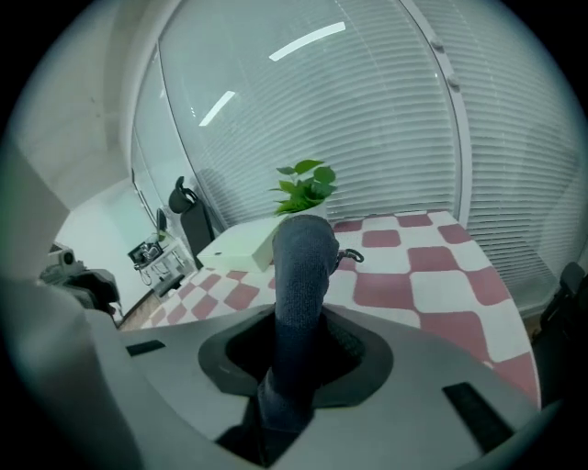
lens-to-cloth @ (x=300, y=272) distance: 3.5 inches
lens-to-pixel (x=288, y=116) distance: 13.9 inches
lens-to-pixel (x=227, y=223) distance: 31.5 inches
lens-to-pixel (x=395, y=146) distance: 11.0 inches
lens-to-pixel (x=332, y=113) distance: 11.9 inches
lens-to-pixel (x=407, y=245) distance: 9.1 inches
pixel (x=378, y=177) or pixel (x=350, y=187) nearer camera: Pixel (x=378, y=177)
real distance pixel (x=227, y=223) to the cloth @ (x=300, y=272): 32.7 inches
